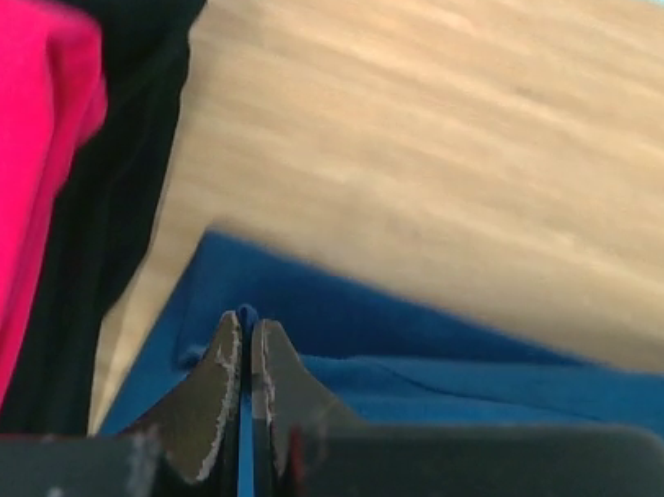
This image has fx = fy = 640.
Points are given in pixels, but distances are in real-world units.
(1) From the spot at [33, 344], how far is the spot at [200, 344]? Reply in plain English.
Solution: Best guess: 65 millimeters.
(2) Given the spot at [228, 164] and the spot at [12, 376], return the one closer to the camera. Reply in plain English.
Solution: The spot at [12, 376] is closer.
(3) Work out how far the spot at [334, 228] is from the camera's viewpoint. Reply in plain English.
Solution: 258 millimeters, roughly.
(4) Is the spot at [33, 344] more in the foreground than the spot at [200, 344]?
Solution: yes
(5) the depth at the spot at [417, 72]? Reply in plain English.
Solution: It's roughly 262 millimeters from the lens.
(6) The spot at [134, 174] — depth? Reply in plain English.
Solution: 229 millimeters, roughly.
